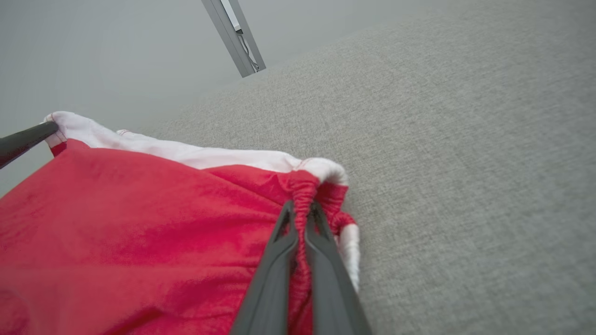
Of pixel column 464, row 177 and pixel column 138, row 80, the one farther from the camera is pixel column 138, row 80.
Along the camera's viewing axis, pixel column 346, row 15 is 52.2 cm out.
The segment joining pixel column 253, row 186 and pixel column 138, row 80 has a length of 64.6 cm.
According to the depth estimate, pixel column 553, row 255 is 7.1 cm from the camera.
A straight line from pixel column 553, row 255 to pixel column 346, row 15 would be 61.5 cm long.
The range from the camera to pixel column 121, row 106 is 60.7 cm.
